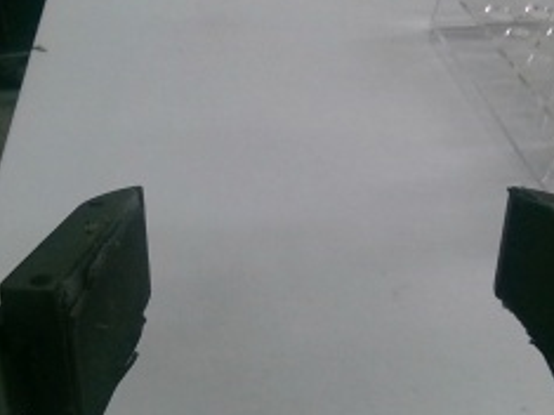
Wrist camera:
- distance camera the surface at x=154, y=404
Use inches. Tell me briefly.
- The camera is separated from the surface at x=154, y=404 by 6.2 inches.
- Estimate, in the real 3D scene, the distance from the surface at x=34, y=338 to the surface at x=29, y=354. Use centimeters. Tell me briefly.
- Measured in 3D, the distance from the surface at x=34, y=338 to the surface at x=29, y=354 is 0.3 centimeters.
